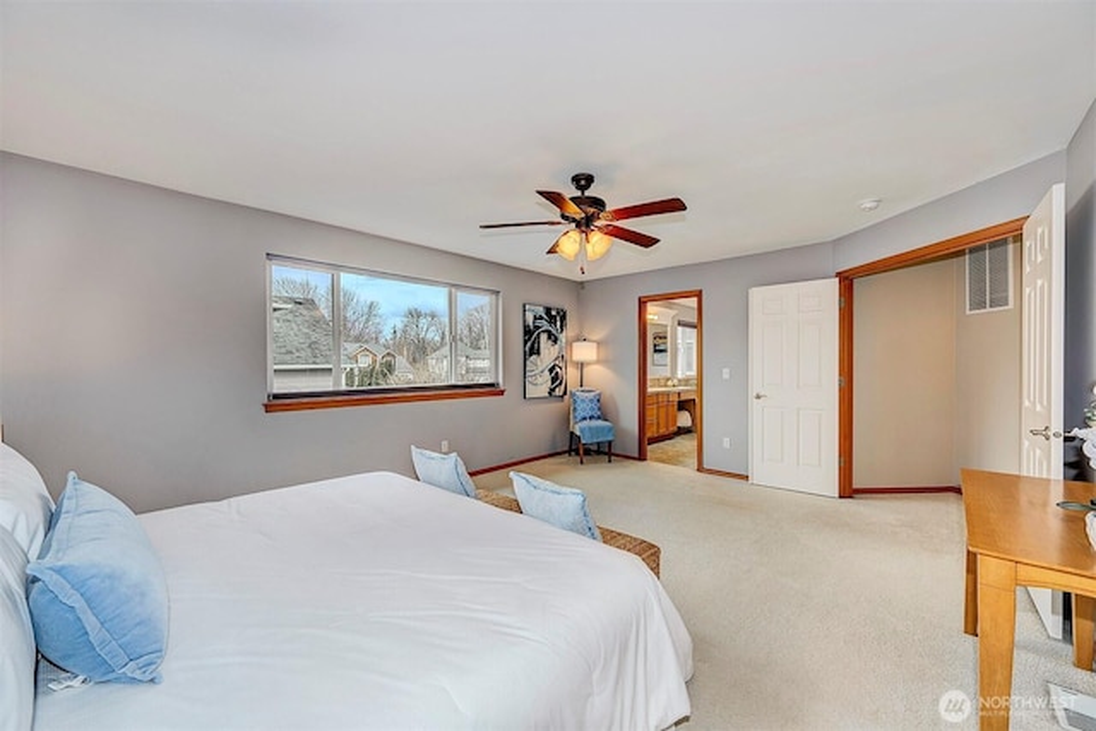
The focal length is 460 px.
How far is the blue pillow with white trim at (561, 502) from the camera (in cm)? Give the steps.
Edge pixels: (509, 472), (601, 540)
Real size ≈ 48.4 cm
Size in the image = √((601 − 509)² + (540 − 472)²) = 114 px
Distance from the camera = focal length × real size ÷ size in the image = 460 × 48.4 ÷ 114 = 195.3 cm
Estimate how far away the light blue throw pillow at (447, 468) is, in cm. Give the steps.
Edge pixels: (411, 447), (476, 496)
Real size ≈ 43.5 cm
Size in the image = √((476 − 411)² + (496 − 447)²) = 81 px
Distance from the camera = focal length × real size ÷ size in the image = 460 × 43.5 ÷ 81 = 247.0 cm
